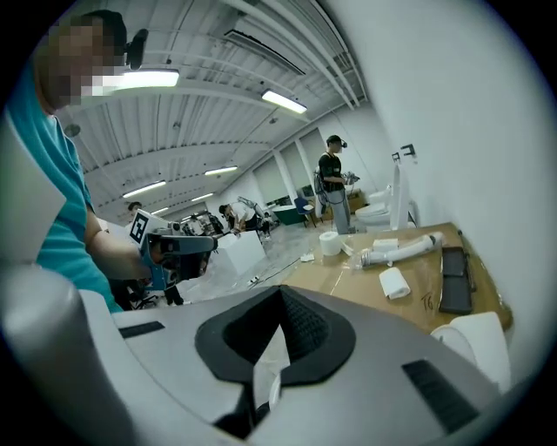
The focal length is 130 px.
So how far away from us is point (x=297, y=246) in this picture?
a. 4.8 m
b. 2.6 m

b. 2.6 m

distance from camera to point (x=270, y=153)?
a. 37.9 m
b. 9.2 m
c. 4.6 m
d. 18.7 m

c. 4.6 m

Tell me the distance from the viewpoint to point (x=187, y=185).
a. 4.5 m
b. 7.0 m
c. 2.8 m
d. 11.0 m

a. 4.5 m

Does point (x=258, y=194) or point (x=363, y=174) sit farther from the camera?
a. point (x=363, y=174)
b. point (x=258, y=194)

b. point (x=258, y=194)

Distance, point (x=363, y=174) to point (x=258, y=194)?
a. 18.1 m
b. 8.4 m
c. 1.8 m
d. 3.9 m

d. 3.9 m

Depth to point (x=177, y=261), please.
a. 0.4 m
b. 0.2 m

b. 0.2 m

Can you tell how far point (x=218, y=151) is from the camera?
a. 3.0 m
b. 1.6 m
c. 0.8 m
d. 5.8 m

a. 3.0 m

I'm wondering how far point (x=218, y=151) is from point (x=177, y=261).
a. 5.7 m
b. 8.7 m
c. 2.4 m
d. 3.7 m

d. 3.7 m

